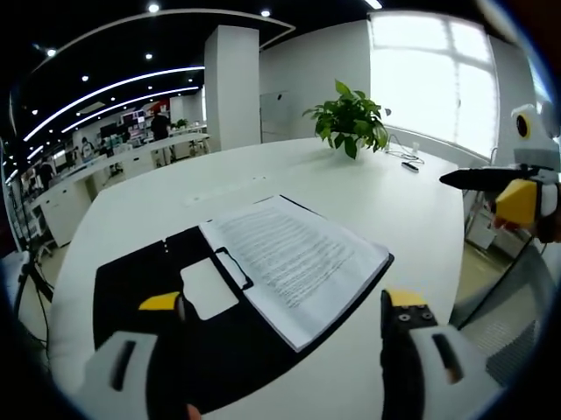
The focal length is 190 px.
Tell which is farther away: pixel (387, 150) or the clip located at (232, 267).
pixel (387, 150)

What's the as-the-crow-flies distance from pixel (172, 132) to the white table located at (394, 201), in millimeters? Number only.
5044

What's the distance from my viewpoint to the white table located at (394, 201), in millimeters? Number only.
451

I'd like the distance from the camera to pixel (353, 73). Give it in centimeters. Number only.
192

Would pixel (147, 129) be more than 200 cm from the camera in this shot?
Yep.

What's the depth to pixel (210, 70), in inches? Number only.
84

